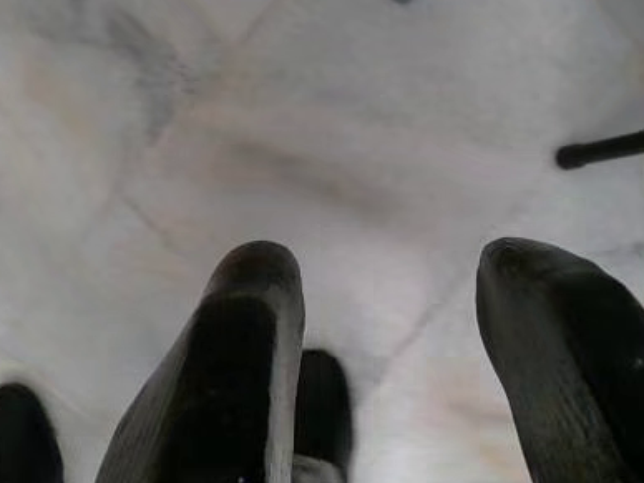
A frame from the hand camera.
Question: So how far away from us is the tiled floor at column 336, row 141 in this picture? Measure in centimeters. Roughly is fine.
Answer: Approximately 68 cm.

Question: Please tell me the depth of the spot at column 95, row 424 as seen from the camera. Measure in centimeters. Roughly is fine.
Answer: Approximately 66 cm.

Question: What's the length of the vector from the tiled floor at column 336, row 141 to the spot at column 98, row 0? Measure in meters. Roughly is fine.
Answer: Approximately 0.29 m.

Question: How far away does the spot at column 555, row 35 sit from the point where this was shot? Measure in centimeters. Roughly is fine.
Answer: Approximately 68 cm.

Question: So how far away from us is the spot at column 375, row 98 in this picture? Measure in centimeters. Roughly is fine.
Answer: Approximately 68 cm.

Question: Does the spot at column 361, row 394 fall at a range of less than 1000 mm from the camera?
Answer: Yes.

